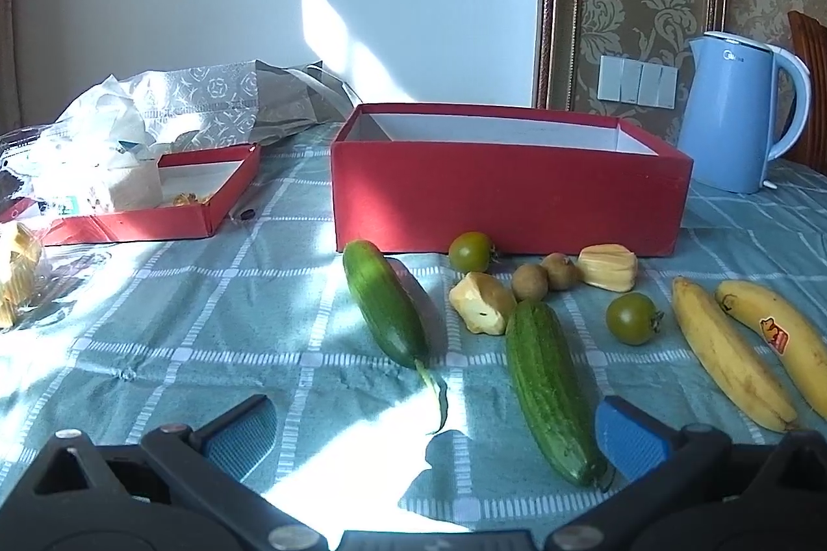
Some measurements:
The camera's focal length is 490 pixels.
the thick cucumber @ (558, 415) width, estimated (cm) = 3.3
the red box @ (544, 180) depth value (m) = 0.375
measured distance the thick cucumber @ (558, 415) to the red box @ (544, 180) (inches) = 8.3
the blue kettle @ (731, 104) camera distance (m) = 0.569
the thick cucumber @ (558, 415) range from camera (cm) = 22.5
